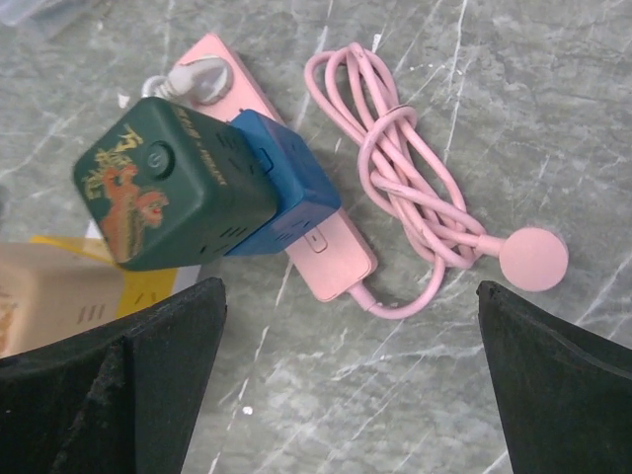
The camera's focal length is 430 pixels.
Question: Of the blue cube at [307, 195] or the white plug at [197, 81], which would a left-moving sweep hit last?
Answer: The white plug

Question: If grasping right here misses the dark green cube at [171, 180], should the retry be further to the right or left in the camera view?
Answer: Left

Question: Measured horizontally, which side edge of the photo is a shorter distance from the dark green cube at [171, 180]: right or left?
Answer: Left

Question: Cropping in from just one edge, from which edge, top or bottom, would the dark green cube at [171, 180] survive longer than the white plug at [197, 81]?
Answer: Top

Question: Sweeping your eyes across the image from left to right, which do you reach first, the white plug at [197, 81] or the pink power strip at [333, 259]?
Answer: The white plug

